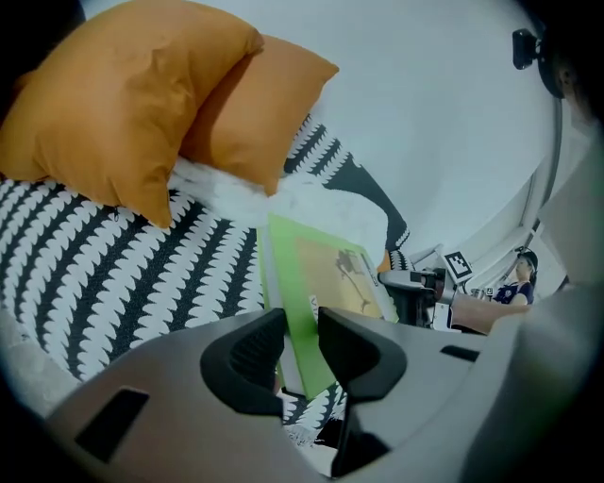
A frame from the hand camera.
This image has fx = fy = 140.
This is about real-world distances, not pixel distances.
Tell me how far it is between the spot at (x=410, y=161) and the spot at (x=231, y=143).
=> Close to 66.3 centimeters.
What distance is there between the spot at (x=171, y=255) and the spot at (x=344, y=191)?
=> I get 48.4 centimeters.
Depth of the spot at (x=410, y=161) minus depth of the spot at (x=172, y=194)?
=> About 25.9 centimeters.
